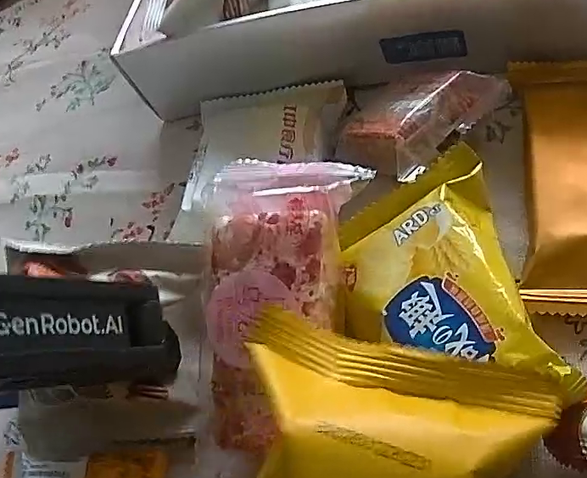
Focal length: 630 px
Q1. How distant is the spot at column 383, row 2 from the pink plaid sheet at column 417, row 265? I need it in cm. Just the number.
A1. can't see any pink plaid sheet

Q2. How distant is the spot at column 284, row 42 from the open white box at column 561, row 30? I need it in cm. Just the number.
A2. 10.4

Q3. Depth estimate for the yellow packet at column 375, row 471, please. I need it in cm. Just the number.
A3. 11.2

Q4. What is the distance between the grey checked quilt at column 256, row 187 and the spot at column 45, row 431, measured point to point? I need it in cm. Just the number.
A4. no grey checked quilt visible

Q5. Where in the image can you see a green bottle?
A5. not in frame

